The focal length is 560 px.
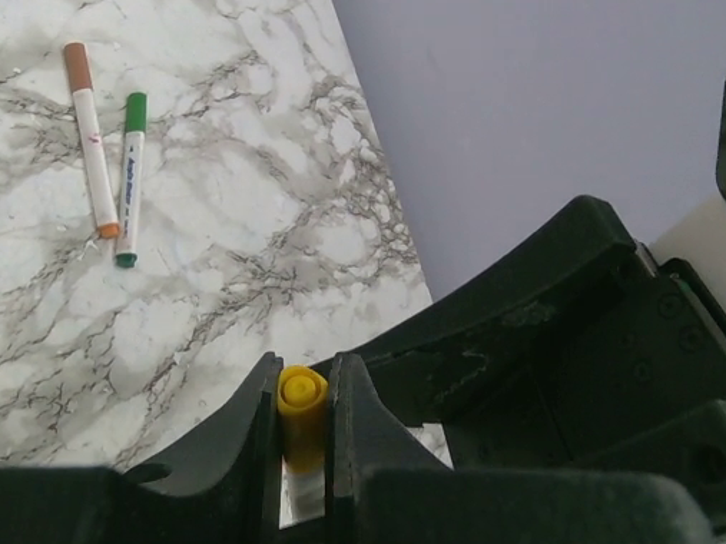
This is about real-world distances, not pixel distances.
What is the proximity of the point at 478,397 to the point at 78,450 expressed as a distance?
23.2cm

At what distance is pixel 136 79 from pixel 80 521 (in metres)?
0.413

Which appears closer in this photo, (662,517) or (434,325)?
(662,517)

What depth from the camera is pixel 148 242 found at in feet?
1.207

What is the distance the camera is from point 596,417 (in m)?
0.154

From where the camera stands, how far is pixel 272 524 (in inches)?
3.97

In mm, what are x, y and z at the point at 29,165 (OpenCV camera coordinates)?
(-190, -61, 312)

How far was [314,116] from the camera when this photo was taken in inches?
22.26

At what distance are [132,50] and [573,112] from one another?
43.3cm

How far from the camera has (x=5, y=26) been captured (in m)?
0.318

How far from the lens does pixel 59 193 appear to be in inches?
12.73

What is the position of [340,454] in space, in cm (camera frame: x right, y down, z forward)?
(-0.3, 2.7, 8.1)

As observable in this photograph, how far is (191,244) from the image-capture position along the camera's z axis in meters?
0.399

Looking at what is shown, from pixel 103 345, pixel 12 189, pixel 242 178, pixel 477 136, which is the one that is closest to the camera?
pixel 12 189

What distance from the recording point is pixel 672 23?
1.770 ft

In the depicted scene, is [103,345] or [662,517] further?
[103,345]

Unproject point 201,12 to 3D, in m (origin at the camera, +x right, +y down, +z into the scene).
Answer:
(-0.132, -0.212, 0.459)

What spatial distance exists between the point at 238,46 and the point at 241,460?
0.477 meters

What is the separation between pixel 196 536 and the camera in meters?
0.047

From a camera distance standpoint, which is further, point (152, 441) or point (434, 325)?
point (152, 441)

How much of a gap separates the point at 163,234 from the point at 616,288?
1.006 feet

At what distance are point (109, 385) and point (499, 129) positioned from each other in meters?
0.490

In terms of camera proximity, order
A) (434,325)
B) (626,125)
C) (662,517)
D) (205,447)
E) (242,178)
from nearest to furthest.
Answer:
(662,517), (205,447), (434,325), (242,178), (626,125)
